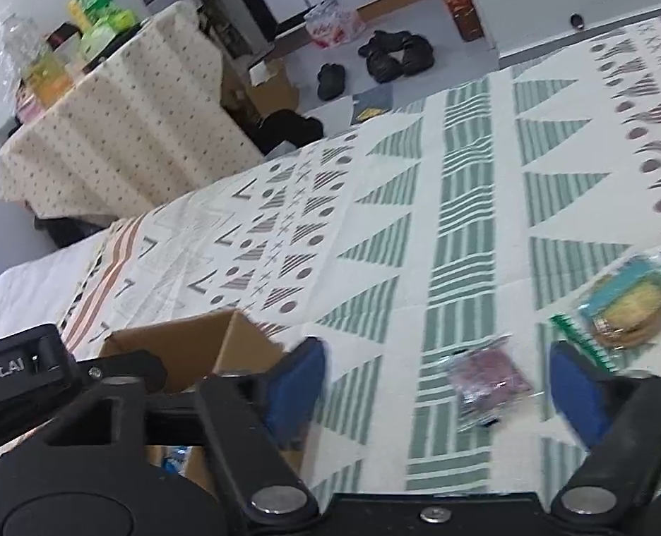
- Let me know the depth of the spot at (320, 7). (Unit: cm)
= 242.2
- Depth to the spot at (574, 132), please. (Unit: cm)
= 41.4
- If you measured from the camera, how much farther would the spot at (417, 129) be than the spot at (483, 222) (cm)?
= 16.2
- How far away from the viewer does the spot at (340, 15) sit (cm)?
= 236.1
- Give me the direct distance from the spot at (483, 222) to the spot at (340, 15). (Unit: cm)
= 229.1
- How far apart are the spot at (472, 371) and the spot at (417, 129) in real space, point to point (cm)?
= 35.0
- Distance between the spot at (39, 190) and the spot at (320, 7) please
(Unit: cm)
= 195.2
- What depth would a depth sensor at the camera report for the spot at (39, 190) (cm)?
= 93.5
